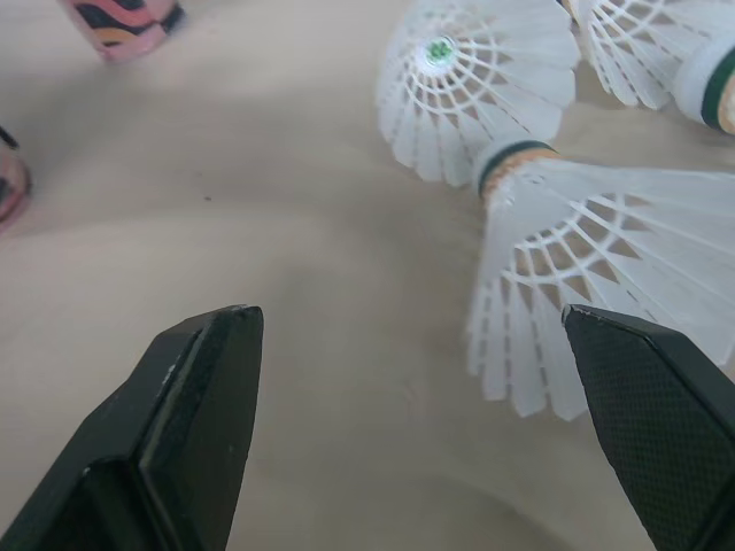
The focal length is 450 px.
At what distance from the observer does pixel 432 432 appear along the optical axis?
112 mm

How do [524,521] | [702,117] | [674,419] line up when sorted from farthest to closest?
1. [702,117]
2. [524,521]
3. [674,419]

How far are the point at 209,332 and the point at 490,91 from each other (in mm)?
129

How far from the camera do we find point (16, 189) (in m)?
0.233

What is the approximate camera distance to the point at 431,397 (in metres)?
0.118

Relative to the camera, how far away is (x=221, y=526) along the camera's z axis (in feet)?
0.224

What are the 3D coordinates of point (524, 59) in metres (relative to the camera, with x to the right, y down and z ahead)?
(0.053, -0.074, 0.151)

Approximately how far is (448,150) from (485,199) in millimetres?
37

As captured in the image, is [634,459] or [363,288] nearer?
[634,459]

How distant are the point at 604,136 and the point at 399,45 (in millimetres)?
82

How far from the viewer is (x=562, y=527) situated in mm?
88

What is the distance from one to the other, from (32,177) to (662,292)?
1.006 ft

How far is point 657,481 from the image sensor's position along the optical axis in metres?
0.068

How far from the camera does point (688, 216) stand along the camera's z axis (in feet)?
0.379

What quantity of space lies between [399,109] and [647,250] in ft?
0.322

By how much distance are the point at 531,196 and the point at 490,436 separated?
65mm

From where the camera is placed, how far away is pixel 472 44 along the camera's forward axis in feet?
0.514

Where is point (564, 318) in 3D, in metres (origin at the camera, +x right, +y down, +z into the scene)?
(0.044, 0.009, 0.100)

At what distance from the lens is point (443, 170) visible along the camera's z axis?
16.4 cm

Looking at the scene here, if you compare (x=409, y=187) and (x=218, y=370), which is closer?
(x=218, y=370)

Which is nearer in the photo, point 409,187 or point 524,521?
point 524,521

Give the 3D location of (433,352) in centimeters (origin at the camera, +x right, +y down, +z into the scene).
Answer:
(1.8, 2.1, 12.5)

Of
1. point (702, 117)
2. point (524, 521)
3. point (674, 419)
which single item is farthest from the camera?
point (702, 117)
